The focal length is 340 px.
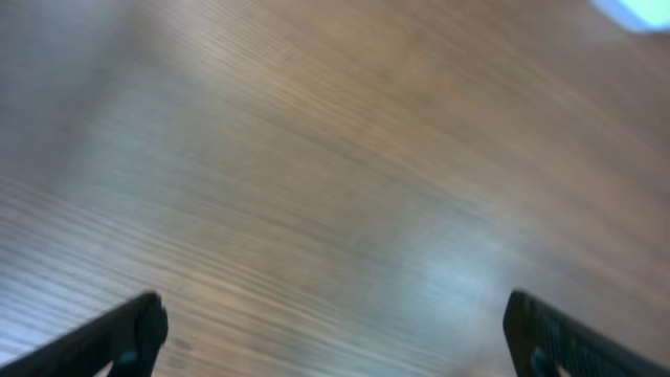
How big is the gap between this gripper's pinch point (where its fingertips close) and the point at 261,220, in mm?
158

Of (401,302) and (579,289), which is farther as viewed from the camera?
(579,289)

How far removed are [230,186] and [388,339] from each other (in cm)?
17.9

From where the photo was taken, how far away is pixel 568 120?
0.32 meters

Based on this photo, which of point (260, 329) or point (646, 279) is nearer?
point (260, 329)

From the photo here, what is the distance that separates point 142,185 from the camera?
221 millimetres

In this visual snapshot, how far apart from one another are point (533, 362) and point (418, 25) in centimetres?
25.0

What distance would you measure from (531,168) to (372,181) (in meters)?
0.16

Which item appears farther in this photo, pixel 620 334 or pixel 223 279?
pixel 620 334

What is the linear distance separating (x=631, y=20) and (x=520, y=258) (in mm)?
254

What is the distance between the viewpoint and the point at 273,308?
25.3 centimetres

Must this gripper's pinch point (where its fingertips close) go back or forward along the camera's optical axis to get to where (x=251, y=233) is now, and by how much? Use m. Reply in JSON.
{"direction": "forward", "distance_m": 0.148}

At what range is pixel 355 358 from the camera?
0.903ft

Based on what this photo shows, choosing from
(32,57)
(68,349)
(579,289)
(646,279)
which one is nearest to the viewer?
(68,349)

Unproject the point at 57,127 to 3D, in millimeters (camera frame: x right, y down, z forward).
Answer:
(-169, -38, 205)

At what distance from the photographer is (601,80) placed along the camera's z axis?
0.32 meters

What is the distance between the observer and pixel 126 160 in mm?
217

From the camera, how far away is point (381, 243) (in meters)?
0.27

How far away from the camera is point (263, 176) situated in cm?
24.2

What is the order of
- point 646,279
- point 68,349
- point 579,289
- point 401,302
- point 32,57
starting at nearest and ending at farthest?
point 68,349
point 32,57
point 401,302
point 579,289
point 646,279

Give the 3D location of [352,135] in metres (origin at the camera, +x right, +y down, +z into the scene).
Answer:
(0.013, -0.040, 0.257)

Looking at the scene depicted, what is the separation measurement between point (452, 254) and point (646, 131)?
0.25 metres

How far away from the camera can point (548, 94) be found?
1.002 ft

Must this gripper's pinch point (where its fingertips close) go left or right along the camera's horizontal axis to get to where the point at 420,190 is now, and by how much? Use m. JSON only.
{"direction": "right", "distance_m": 0.071}

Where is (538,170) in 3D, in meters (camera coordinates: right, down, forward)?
(0.187, -0.017, 0.310)

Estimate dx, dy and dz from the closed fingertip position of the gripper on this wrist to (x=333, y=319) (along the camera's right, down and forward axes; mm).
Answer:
(0, 69, 171)

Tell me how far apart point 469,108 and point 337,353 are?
22.8 centimetres
